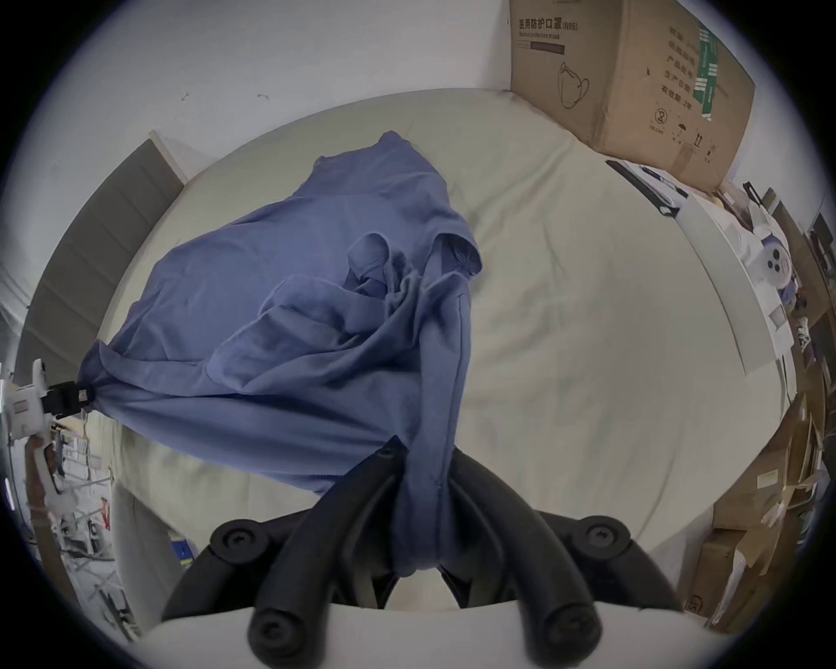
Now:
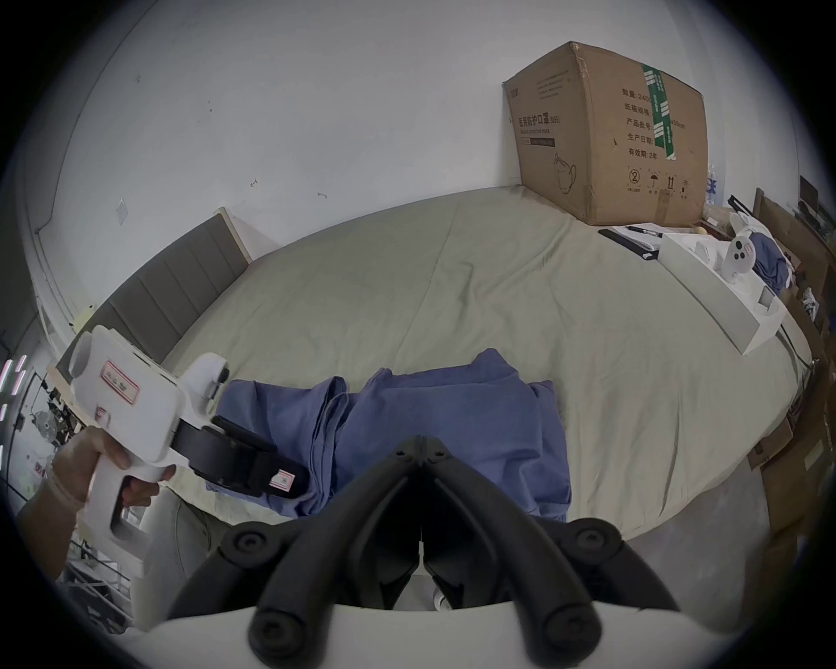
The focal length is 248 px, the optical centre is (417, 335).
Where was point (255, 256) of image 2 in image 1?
[191, 175]
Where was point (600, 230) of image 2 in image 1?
[608, 161]
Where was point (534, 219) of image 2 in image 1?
[524, 128]
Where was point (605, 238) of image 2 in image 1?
[615, 172]
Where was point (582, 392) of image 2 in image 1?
[572, 409]
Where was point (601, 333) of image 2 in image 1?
[609, 312]
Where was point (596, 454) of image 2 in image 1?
[572, 502]
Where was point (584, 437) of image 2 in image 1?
[562, 479]
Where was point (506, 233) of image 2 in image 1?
[486, 139]
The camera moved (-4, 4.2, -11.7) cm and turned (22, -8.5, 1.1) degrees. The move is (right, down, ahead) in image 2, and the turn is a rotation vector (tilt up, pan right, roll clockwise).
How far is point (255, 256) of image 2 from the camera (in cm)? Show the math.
Match in image 1: (191, 175)
Lens distortion: too large to triangulate
Depth ~ 120.4 cm
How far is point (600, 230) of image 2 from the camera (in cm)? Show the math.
Match in image 1: (608, 161)
Lens distortion: too large to triangulate
Depth ~ 46.7 cm
